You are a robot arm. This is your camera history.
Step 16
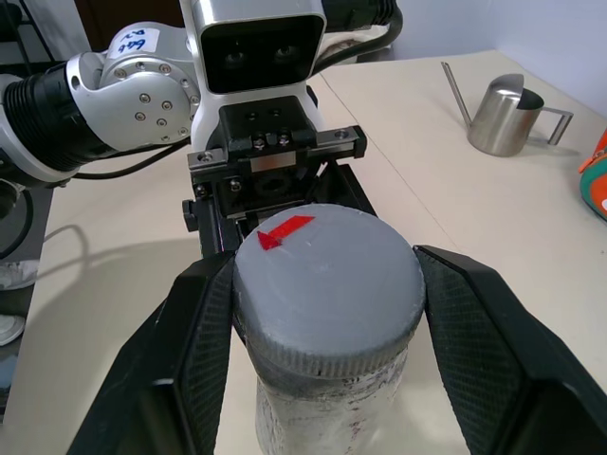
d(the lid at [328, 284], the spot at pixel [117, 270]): 30.1 cm
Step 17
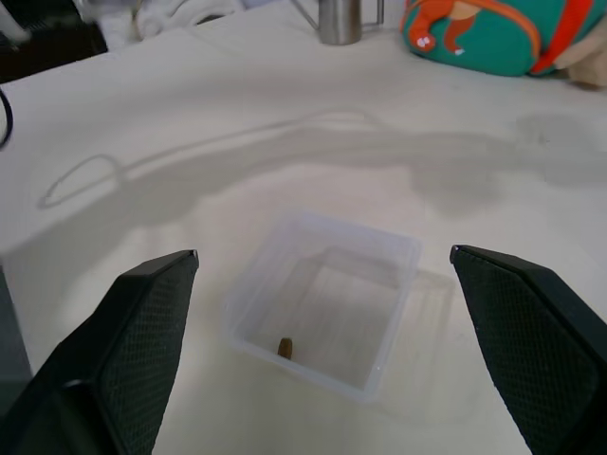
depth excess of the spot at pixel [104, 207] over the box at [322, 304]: 9.5 cm
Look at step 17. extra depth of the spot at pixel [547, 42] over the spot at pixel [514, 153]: 7.1 cm
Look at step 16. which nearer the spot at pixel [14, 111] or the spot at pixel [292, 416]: The spot at pixel [292, 416]
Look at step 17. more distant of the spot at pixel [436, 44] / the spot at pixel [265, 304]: The spot at pixel [436, 44]
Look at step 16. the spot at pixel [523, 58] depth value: 70.9 cm
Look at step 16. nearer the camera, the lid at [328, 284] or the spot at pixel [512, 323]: The spot at pixel [512, 323]
